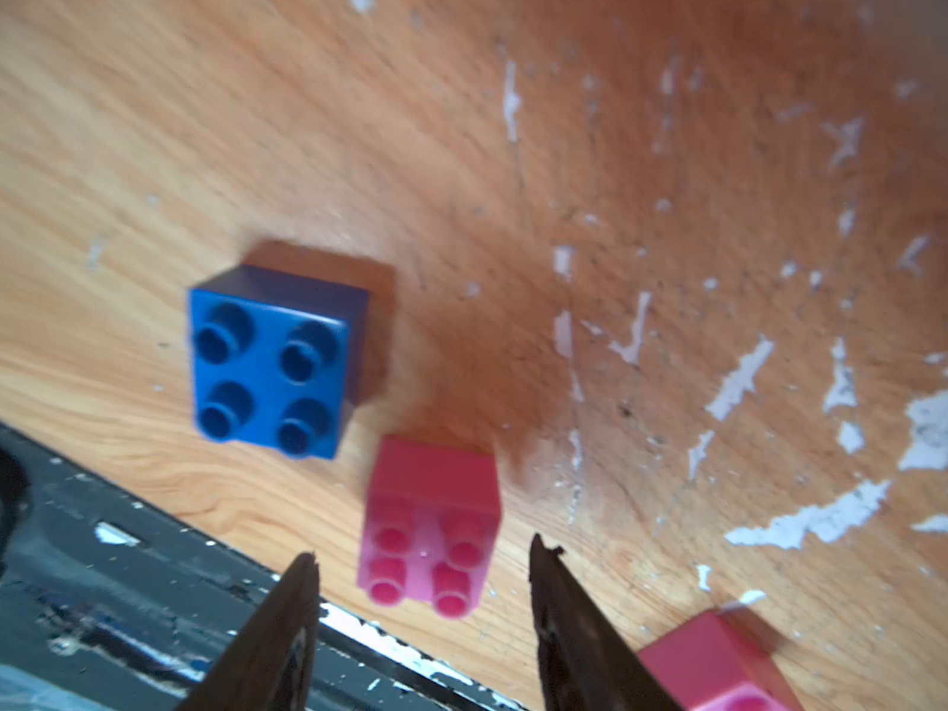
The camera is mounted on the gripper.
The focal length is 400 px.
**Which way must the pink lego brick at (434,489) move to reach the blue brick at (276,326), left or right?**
left

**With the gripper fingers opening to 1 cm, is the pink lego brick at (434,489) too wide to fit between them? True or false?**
True

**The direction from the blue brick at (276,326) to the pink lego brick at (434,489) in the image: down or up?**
down

